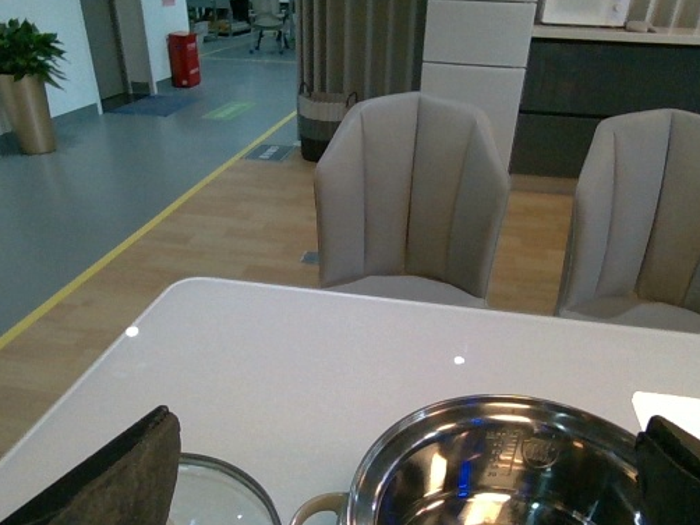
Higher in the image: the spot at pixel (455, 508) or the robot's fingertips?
The robot's fingertips.
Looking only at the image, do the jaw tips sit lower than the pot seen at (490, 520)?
No.
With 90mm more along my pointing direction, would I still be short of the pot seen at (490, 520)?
Yes.
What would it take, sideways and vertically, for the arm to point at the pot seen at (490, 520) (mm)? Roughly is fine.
97mm to the right and 286mm down.
